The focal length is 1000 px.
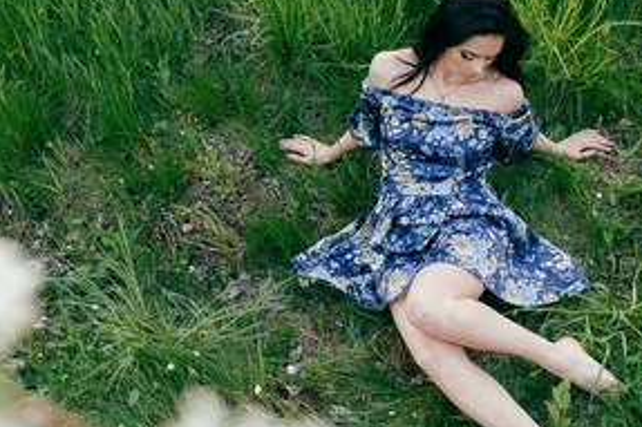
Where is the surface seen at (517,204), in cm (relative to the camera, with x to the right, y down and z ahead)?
(62, -3, 322)

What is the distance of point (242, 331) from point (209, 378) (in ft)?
0.57

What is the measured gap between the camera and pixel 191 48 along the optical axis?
338cm

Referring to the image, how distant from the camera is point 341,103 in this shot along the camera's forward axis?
130 inches

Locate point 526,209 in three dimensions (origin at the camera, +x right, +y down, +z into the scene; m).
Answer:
(0.65, -0.01, 3.21)

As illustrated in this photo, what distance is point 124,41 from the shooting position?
3266mm

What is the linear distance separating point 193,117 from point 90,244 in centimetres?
54

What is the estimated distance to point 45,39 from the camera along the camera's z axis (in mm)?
3272

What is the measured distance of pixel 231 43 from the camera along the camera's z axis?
11.1 feet

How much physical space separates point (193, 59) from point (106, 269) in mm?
797

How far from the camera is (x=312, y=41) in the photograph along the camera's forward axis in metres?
3.32

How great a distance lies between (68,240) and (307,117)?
0.88 m

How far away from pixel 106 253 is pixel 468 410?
1.19 metres

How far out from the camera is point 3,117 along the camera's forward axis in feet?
10.4

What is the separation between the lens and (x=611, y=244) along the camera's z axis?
3065 mm

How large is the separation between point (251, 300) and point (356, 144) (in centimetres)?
60

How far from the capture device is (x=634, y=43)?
10.9 feet

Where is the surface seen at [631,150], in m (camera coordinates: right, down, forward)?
(0.97, -0.20, 3.19)
